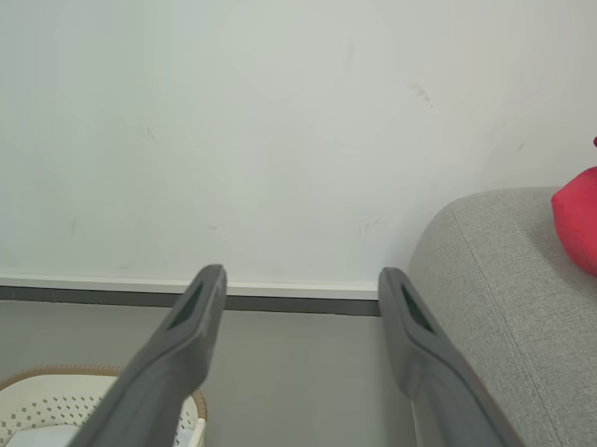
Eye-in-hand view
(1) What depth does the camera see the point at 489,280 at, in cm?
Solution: 34.9cm.
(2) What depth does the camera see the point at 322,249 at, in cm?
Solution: 72.8cm.
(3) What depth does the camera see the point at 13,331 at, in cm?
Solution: 79.1cm.
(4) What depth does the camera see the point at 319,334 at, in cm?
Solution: 74.5cm.
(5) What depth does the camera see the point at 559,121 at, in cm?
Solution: 56.9cm.
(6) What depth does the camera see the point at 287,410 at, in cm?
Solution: 60.1cm.
